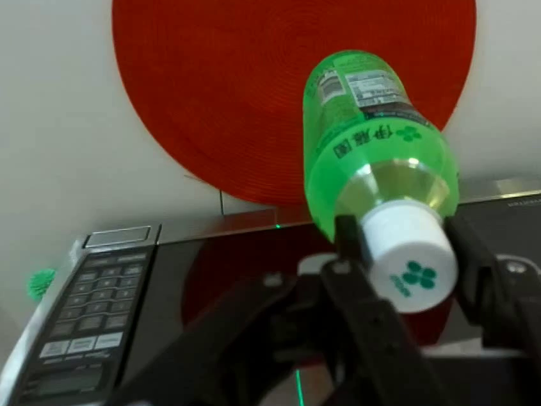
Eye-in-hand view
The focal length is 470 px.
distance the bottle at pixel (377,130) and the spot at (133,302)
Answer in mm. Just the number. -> 304
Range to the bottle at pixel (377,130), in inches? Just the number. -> 7.4
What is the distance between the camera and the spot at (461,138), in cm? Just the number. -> 53.7
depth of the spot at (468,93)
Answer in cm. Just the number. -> 51.2
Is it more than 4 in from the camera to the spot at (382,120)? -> yes
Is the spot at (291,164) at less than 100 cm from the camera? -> yes
